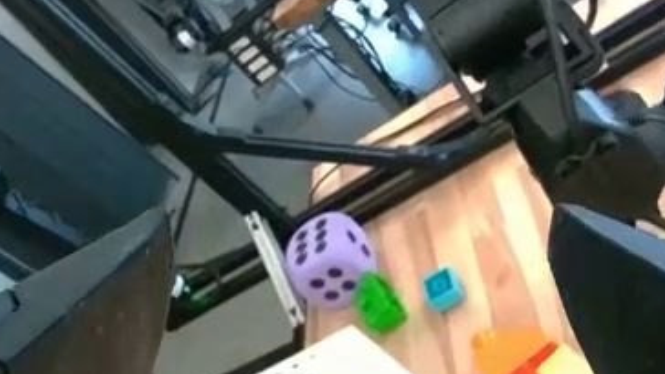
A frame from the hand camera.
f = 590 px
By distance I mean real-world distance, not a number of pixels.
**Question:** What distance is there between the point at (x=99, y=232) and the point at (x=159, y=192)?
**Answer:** 50.4 cm.

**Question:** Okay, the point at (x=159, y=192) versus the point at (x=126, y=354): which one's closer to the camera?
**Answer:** The point at (x=126, y=354).

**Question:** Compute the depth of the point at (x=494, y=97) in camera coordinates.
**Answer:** 35.5 cm.

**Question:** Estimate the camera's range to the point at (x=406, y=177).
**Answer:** 75.2 cm.

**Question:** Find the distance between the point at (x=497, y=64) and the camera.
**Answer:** 35.6 cm.

